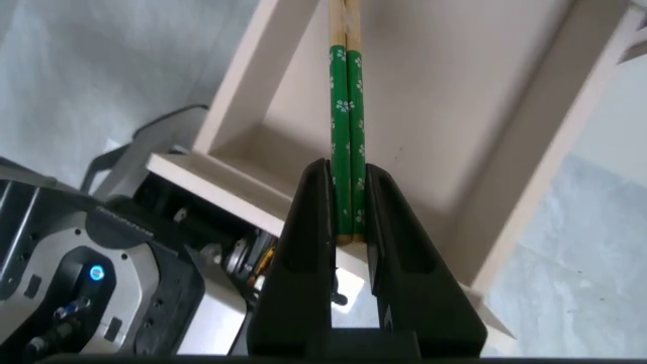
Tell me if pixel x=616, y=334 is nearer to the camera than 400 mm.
no
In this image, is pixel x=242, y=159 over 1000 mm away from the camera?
no
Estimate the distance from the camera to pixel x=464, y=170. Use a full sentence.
Pixel x=464, y=170 sits 457 mm from the camera.
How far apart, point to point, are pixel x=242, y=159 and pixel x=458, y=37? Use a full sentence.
Between pixel x=242, y=159 and pixel x=458, y=37, the distance is 331 mm.
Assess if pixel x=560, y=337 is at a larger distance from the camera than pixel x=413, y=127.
yes
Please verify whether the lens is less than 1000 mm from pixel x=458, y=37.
yes
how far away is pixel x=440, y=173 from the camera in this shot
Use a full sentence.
By my estimate, pixel x=440, y=173 is 465 mm from the camera.
